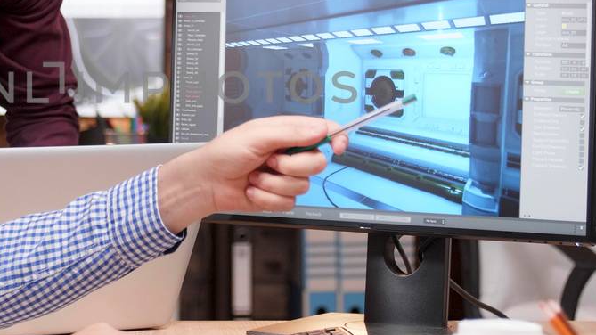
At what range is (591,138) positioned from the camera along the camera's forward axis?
161 centimetres

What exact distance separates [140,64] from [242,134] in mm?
3055

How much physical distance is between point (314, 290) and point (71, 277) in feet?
7.52

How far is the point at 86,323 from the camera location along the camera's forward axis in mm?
1667

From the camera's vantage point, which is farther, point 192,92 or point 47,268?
point 192,92

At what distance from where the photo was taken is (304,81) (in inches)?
66.6

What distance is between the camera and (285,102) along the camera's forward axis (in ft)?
5.56

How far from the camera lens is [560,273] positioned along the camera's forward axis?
3475mm

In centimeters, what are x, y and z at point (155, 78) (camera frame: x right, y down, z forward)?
(-46, -29, 433)

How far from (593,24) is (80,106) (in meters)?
2.89

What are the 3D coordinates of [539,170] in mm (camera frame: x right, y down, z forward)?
(284, 3, 1630)

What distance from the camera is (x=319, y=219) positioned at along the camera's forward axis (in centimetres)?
170

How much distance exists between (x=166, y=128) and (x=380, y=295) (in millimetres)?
2156

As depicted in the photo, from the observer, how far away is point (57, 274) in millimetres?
1425

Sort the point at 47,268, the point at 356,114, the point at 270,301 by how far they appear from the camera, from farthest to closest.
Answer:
1. the point at 270,301
2. the point at 356,114
3. the point at 47,268

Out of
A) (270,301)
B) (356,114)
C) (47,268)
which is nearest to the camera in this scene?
(47,268)

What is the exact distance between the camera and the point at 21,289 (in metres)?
1.44

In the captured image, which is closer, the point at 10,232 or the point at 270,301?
the point at 10,232

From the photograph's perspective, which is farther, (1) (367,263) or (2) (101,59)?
(2) (101,59)

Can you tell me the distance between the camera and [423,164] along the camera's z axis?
166 centimetres

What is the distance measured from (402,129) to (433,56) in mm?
97

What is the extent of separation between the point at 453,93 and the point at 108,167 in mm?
426

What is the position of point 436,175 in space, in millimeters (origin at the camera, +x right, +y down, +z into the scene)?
(167, 8, 1661)
